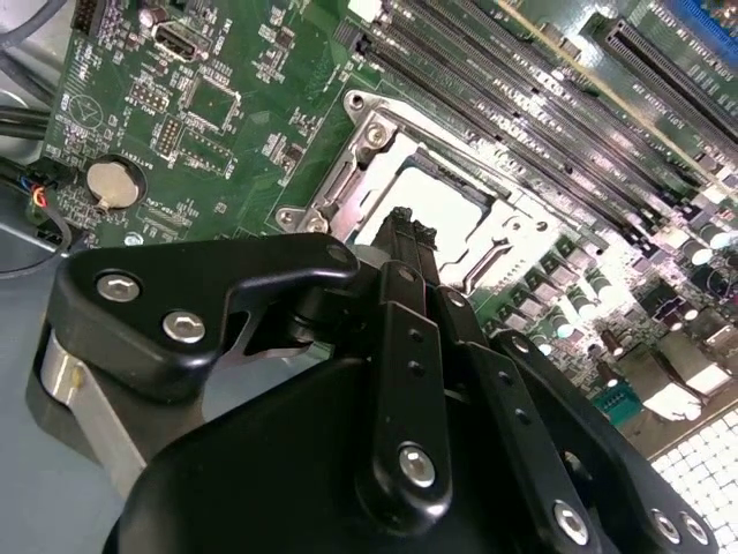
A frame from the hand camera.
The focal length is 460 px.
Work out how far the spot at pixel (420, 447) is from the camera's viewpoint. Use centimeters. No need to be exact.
7 cm
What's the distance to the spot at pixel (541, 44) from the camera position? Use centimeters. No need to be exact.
16 cm
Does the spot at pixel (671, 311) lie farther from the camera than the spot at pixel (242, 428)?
Yes
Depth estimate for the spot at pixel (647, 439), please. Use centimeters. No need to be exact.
23 cm
